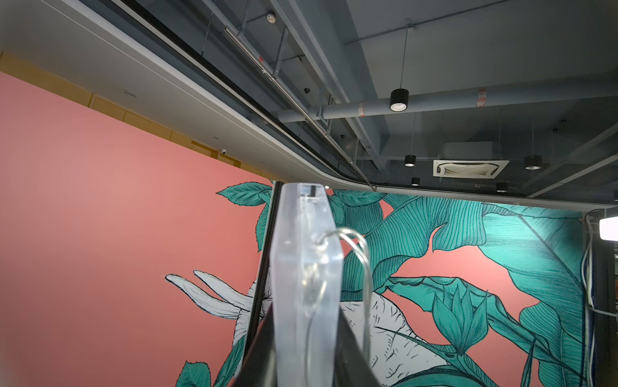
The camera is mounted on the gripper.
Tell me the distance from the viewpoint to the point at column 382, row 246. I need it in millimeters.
~782 mm
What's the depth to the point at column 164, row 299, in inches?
~26.8 in
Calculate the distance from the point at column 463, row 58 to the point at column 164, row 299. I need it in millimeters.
~3481 mm
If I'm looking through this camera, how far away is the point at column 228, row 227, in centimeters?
~87.2 cm
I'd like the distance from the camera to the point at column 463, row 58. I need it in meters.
~2.562 m
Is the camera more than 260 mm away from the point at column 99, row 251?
Yes
